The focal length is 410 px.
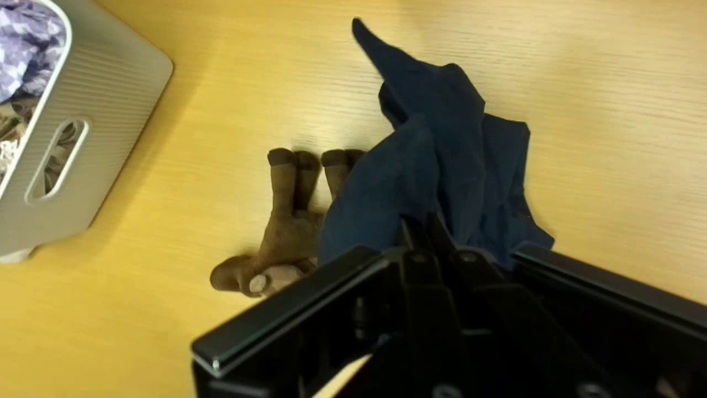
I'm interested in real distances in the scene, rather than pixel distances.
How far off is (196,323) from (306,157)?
27.5 cm

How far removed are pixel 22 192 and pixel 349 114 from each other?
34.1 cm

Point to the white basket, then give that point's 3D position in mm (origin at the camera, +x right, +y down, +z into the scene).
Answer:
(116, 99), at (-256, -108, 436)

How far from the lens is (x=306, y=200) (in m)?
0.48

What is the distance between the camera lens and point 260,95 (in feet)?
1.58

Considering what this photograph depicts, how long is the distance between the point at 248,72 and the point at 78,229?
0.31 m

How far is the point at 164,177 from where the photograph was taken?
1.725 feet

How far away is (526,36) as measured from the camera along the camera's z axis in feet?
1.37

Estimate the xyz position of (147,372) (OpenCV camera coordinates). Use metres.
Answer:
(-0.290, 0.242, 0.569)

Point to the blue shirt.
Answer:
[453,122]

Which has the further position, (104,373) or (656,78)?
(104,373)

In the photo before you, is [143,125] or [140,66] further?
[143,125]

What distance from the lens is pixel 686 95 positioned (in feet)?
1.30

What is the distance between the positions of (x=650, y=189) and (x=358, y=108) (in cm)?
31.5

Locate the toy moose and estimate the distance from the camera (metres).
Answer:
(290, 235), 0.444 metres

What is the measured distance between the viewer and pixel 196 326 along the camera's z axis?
0.54m

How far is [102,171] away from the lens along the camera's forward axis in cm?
49.6

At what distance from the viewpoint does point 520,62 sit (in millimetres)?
422

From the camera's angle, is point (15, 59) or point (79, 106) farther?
point (15, 59)

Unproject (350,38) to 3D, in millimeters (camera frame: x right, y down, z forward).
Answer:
(-4, -180, 453)
